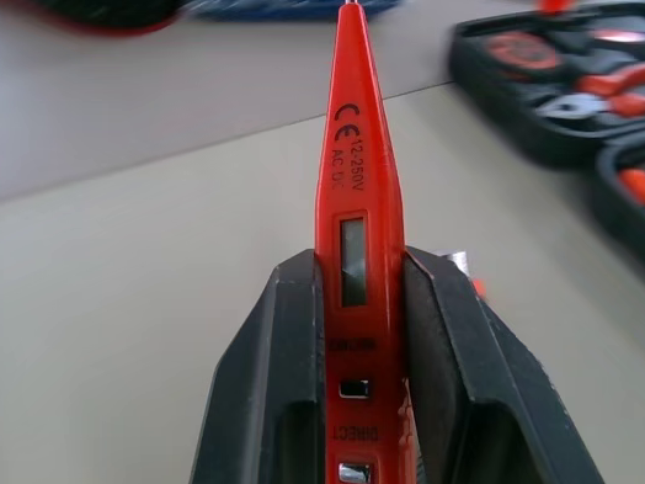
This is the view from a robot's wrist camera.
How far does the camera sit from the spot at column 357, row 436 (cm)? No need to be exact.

9 cm

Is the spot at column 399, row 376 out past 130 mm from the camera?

no

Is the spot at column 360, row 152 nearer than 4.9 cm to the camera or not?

no

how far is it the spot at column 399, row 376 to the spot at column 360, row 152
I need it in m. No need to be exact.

0.04 m

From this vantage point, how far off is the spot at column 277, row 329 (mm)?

69 mm

